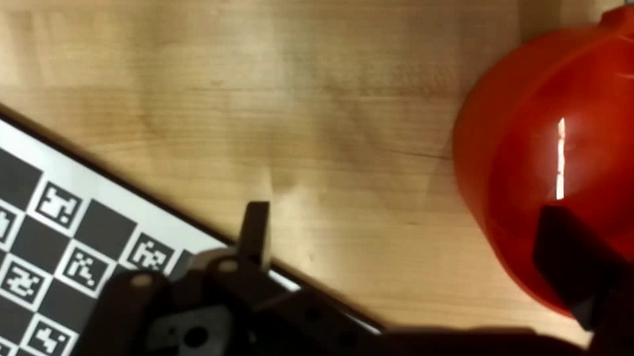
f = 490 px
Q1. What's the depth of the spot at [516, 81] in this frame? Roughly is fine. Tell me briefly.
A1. Depth: 143 millimeters.

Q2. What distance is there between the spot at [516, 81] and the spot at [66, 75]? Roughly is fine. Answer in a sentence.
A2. It's about 157 millimeters.

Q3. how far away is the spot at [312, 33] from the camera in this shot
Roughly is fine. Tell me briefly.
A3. Roughly 172 millimeters.

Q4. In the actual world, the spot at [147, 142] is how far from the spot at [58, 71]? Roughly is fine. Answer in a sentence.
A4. I'd say 41 millimeters.

